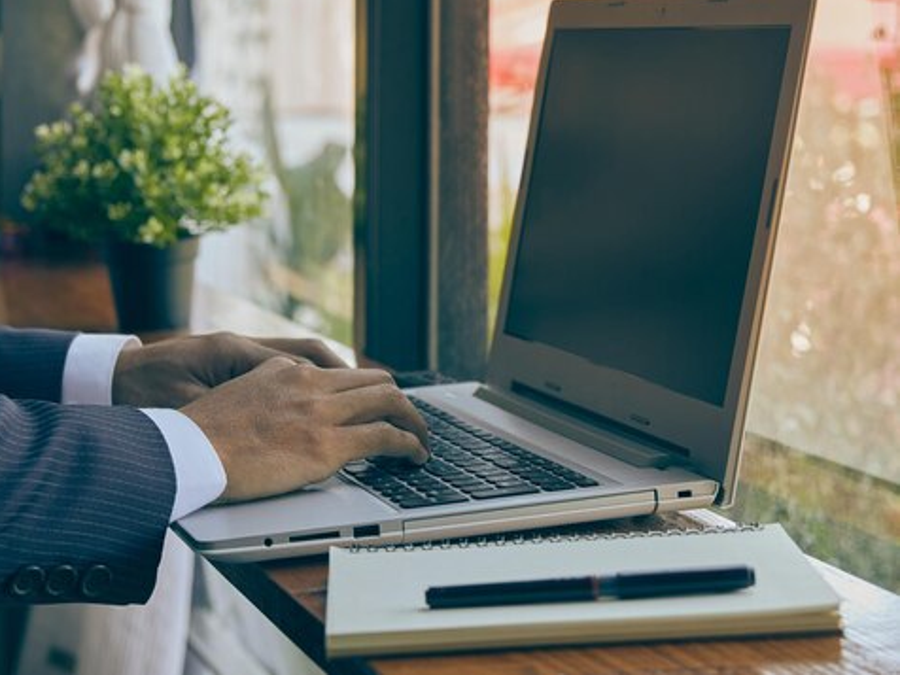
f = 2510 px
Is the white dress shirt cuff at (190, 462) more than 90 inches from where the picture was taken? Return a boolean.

False

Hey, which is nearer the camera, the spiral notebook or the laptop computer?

The spiral notebook

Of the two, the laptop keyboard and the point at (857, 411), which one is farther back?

The point at (857, 411)

